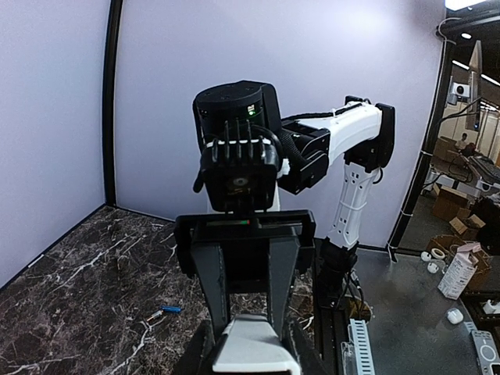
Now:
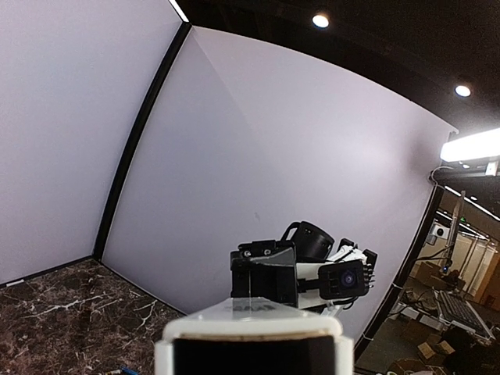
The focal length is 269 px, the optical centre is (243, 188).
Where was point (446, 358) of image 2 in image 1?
[479, 231]
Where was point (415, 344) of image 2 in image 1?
[446, 221]
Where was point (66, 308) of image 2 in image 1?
[91, 265]
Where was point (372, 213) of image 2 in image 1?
[383, 77]
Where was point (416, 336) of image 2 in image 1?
[445, 212]
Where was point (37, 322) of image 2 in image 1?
[66, 290]
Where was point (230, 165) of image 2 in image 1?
[218, 59]
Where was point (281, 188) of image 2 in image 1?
[279, 69]
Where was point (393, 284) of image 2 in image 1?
[422, 152]
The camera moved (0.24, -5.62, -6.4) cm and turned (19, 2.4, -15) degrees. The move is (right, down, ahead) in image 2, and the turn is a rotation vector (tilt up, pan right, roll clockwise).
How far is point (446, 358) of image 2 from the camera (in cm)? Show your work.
In image 1: (479, 231)
Lens distortion: too large to triangulate
Depth by eye ≈ 216.0 cm
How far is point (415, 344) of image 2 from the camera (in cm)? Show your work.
In image 1: (446, 221)
Lens distortion: too large to triangulate
Depth by eye ≈ 266.4 cm
